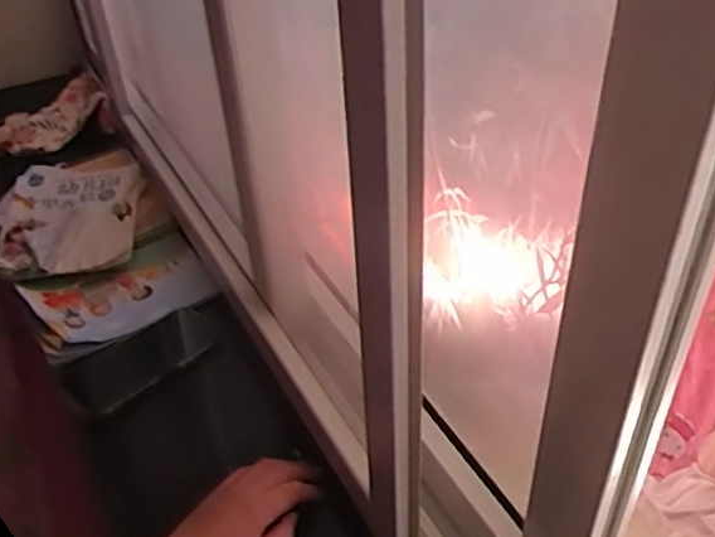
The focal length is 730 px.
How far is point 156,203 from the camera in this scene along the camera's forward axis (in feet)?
3.25

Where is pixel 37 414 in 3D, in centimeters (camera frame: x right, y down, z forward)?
(-55.9, 25.4, 129.7)

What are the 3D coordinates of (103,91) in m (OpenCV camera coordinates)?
(-0.412, -0.288, 1.202)

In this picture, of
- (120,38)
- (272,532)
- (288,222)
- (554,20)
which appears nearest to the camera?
(554,20)

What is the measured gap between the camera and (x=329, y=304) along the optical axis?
0.75 metres

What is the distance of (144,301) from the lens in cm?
87.1

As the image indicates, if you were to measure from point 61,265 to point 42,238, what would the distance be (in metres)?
0.06

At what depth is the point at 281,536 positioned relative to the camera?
616 millimetres

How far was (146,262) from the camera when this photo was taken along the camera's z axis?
92.7 cm

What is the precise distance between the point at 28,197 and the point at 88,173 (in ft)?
0.28

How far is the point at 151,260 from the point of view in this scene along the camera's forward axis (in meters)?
0.93

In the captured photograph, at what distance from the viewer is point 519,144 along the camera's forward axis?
1.283 ft

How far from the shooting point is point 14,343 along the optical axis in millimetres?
1311

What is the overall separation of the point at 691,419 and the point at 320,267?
0.68 metres

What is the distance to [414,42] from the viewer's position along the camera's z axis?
32.8 cm

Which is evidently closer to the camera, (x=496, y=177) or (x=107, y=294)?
(x=496, y=177)

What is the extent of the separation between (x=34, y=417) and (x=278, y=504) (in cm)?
84.3

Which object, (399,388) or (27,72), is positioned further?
(27,72)

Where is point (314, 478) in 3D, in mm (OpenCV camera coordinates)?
(-39, 192, 666)

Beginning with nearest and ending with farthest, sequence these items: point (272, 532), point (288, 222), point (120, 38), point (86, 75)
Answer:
point (272, 532) < point (288, 222) < point (120, 38) < point (86, 75)

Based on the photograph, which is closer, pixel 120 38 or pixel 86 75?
pixel 120 38

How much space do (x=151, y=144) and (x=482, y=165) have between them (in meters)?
0.77

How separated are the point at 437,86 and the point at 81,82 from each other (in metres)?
0.98
